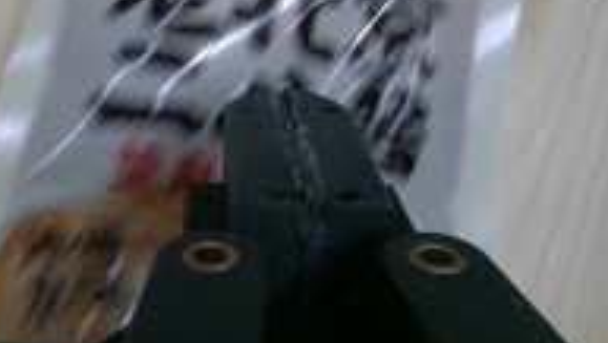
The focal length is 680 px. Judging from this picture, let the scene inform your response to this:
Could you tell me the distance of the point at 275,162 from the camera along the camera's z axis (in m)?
0.08

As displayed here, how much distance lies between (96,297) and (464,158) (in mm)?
75

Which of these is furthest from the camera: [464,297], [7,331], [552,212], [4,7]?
[552,212]

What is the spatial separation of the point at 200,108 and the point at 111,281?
0.03 m

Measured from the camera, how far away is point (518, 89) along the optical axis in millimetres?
146

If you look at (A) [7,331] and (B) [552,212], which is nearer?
(A) [7,331]

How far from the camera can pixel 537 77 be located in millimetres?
148

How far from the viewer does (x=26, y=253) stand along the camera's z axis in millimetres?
100

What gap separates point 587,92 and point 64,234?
0.11 meters

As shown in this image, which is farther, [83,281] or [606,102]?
[606,102]

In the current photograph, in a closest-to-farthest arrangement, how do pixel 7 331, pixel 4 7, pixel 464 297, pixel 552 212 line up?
pixel 464 297, pixel 7 331, pixel 4 7, pixel 552 212

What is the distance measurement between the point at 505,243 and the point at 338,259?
0.234ft

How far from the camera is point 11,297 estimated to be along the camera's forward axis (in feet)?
0.32

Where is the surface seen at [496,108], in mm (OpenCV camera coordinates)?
(38, -13, 144)

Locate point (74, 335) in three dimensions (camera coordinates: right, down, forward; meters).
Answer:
(-0.032, 0.023, 0.095)

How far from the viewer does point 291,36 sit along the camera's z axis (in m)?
0.12

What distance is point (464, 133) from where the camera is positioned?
0.14 m

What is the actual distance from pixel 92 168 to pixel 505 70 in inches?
3.42

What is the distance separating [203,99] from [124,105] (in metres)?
0.01

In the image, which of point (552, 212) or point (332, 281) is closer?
point (332, 281)

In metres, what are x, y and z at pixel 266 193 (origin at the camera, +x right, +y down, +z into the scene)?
(-0.004, 0.002, 0.075)

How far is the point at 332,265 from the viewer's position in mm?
76

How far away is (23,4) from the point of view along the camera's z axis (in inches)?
4.80
